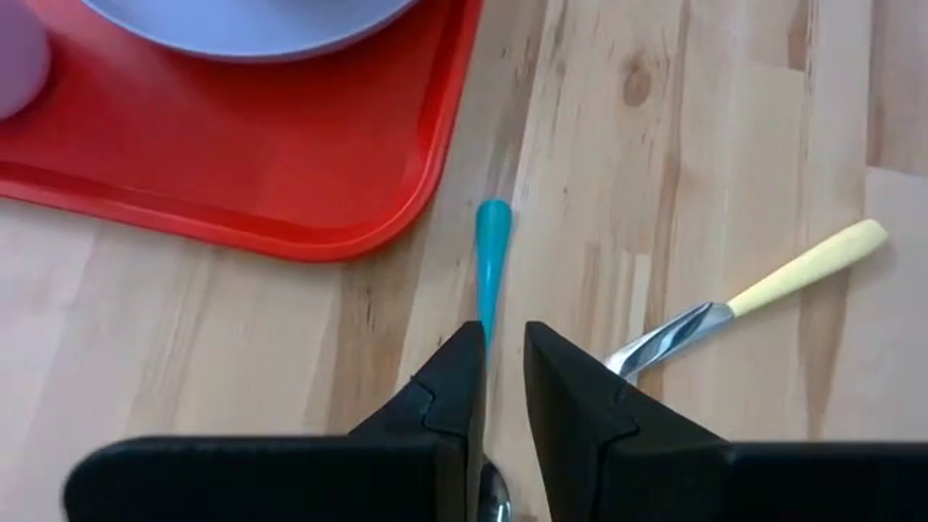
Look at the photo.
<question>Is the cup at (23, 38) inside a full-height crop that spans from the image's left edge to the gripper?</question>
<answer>Yes</answer>
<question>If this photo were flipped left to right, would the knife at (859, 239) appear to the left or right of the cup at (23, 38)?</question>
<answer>Left</answer>
